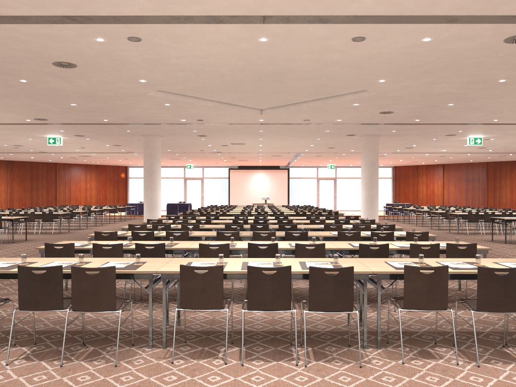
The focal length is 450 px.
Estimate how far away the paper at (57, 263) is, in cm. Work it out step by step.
Edge pixels: (41, 266), (76, 262)
Actual size ≈ 40.3 cm
Apparent size = sqrt((76 - 41)^2 + (266 - 262)^2) = 35 px
Distance from the camera = focal length * actual size / apparent size = 450 * 40.3 / 35 = 518.1 cm
